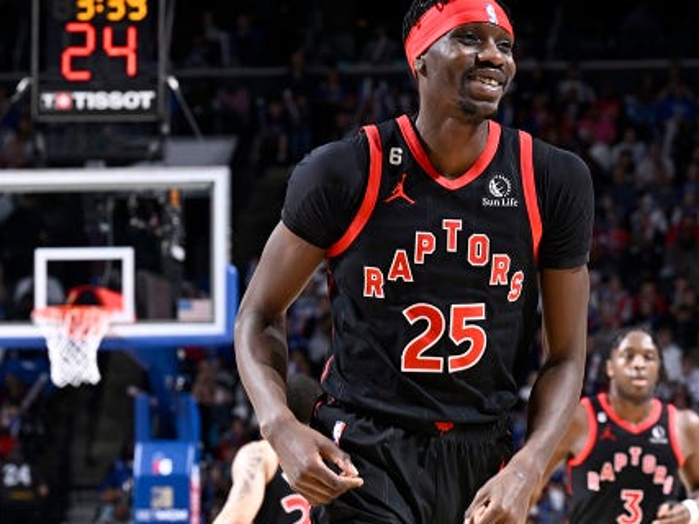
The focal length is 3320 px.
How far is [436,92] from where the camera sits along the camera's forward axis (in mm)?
7329

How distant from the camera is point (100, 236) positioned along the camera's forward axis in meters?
22.4

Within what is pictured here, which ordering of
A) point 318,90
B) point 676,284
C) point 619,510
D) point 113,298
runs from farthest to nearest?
point 318,90
point 676,284
point 113,298
point 619,510

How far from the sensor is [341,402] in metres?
7.55

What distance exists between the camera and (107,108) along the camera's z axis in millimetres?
22027

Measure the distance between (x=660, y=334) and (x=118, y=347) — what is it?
11.6 m

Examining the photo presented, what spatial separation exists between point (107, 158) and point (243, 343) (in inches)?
621

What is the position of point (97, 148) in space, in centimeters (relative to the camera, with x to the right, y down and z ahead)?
(-176, -79, 2317)

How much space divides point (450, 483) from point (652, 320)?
26.5 metres

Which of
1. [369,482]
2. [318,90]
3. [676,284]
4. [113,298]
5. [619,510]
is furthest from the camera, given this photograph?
[318,90]

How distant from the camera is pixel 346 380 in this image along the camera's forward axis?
7.54 meters

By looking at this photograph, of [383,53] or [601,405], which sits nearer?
[601,405]

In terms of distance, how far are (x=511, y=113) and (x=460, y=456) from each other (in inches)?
1296

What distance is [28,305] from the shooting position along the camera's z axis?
22.8 metres

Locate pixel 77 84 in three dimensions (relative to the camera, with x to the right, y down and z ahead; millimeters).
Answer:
(-1808, -1182, 22135)

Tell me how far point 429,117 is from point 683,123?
31.9 meters

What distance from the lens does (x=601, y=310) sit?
112 feet

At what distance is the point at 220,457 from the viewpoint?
3110 cm

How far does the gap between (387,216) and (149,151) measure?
16092mm

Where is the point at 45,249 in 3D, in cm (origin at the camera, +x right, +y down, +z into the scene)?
(-201, -8, 2196)

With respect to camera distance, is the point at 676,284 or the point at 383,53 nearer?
the point at 676,284

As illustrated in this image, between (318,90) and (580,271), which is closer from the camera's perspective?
(580,271)

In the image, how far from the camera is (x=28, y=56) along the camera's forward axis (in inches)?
1726
